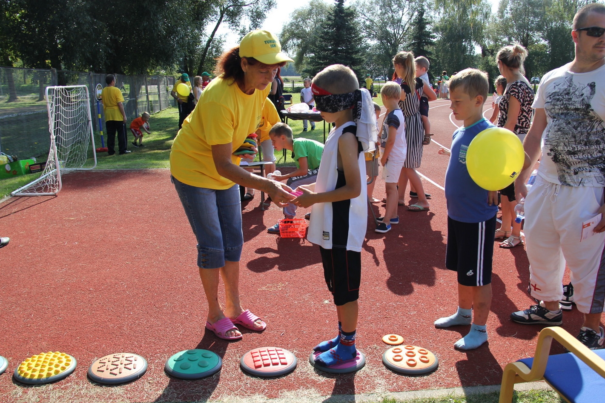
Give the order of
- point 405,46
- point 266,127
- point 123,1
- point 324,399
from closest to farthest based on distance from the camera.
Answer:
1. point 324,399
2. point 266,127
3. point 123,1
4. point 405,46

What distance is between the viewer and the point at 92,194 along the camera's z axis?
8328mm

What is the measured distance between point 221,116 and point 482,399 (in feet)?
7.96

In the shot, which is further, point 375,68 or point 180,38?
point 375,68

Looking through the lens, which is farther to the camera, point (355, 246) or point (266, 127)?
point (266, 127)

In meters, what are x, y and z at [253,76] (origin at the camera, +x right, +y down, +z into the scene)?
(-0.33, -0.84, 3.10)

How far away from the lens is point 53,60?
1777 centimetres

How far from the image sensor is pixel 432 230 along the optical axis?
627 cm

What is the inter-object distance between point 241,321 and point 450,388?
1693mm

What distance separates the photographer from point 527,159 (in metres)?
3.59

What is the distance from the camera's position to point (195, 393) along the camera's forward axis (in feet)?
9.72

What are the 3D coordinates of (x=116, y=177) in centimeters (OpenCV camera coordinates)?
(-392, -51, 975)

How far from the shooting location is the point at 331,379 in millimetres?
3090

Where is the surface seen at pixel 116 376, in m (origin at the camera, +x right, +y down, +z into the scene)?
(-1.24, 1.17, 3.09)

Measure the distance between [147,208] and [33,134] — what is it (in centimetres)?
786

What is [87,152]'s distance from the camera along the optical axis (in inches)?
539

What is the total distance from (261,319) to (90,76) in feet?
51.3

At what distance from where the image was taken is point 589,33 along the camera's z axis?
299cm

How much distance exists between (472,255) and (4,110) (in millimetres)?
12251

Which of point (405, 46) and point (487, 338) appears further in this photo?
point (405, 46)

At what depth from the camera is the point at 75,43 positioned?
56.3ft

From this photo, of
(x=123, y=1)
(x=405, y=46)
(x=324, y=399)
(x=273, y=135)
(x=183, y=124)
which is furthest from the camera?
(x=405, y=46)

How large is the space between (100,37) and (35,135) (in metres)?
6.60
